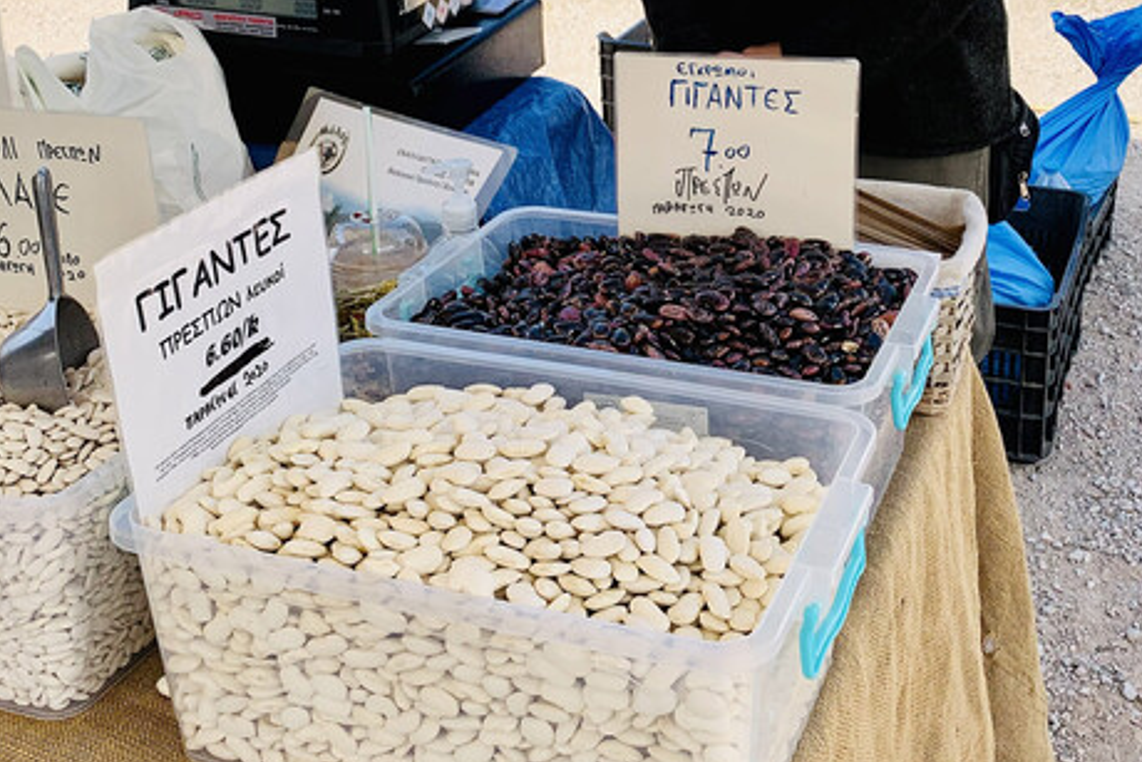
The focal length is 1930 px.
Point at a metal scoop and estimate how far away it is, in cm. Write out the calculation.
Location: (48, 326)
Endpoints: (40, 405), (48, 170)
Span in the image = sqrt((48 - 40)^2 + (405 - 170)^2) = 235 px
Real span ≈ 14.4 cm
Distance = focal length * real span / span in the image = 1930 * 14.4 / 235 = 118.3 cm
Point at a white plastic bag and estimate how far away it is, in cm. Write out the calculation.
Location: (152, 95)
Endpoints: (16, 50), (249, 172)
Span in the image = sqrt((249 - 16)^2 + (172 - 50)^2) = 263 px
Real span ≈ 22.3 cm
Distance = focal length * real span / span in the image = 1930 * 22.3 / 263 = 163.6 cm
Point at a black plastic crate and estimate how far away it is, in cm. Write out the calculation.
Location: (1043, 328)
Endpoints: (1014, 460), (1066, 189)
Span in the image = sqrt((1066 - 1014)^2 + (460 - 189)^2) = 276 px
Real span ≈ 34.9 cm
Distance = focal length * real span / span in the image = 1930 * 34.9 / 276 = 244.0 cm
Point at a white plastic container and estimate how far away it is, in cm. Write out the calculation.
Location: (515, 668)
Endpoints: (165, 661), (827, 661)
Span in the image = 827 - 165 = 662 px
Real span ≈ 34.7 cm
Distance = focal length * real span / span in the image = 1930 * 34.7 / 662 = 101.2 cm
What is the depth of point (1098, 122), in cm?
280.7
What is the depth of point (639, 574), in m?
1.005
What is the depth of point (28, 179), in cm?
125.9
